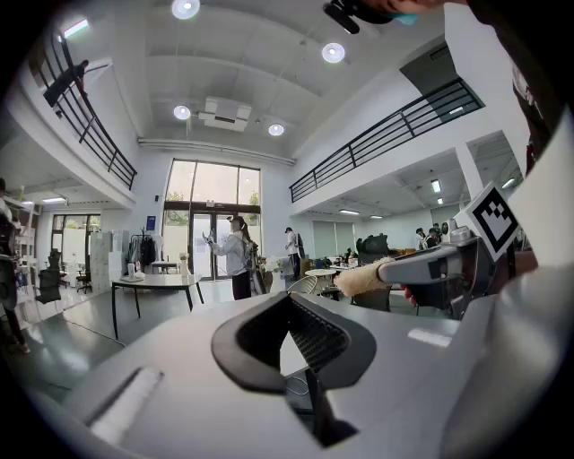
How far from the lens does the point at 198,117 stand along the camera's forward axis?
3.131m

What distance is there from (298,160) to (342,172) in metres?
2.495

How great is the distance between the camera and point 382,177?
2531mm

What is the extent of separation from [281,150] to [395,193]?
15.626ft

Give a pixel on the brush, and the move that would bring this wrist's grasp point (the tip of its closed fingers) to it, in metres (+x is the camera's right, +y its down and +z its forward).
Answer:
[359,280], offset (0.091, 0.019, 0.055)

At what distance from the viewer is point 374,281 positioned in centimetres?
15.5

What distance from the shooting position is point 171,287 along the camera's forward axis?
1.150m

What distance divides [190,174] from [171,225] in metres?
1.935

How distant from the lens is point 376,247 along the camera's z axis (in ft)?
3.801

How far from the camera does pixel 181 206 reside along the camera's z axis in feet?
12.740

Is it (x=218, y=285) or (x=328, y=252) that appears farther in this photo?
(x=328, y=252)

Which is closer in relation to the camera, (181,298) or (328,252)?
(181,298)

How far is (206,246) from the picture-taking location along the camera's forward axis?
13.649 feet

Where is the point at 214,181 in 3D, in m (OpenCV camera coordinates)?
(-2.666, -1.709, 4.578)

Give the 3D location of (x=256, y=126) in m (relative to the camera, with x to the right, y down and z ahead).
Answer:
(-1.120, -3.846, 4.426)

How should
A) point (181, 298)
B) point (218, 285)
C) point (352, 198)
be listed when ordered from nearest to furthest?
1. point (181, 298)
2. point (218, 285)
3. point (352, 198)

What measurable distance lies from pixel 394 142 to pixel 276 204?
165.67 inches

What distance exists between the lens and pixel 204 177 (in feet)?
14.446
